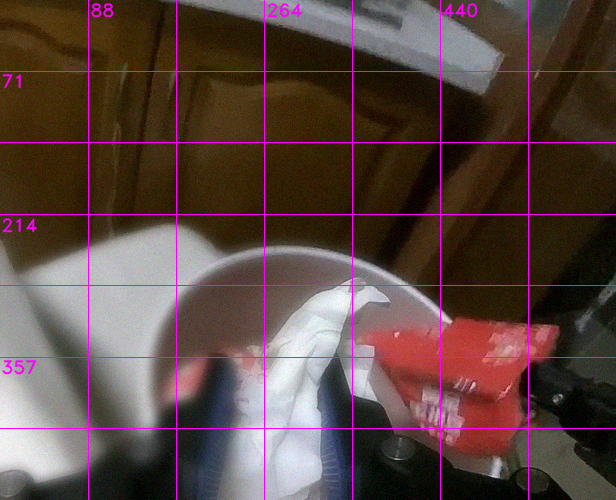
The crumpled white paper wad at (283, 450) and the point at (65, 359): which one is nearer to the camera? The crumpled white paper wad at (283, 450).
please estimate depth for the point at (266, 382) 11.4 cm.
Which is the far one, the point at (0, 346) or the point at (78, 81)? The point at (78, 81).
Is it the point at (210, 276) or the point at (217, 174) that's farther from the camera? The point at (217, 174).
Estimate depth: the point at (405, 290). 30.0 cm.
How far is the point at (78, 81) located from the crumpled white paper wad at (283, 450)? 63.7 cm.
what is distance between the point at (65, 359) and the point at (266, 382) 39.4 cm.
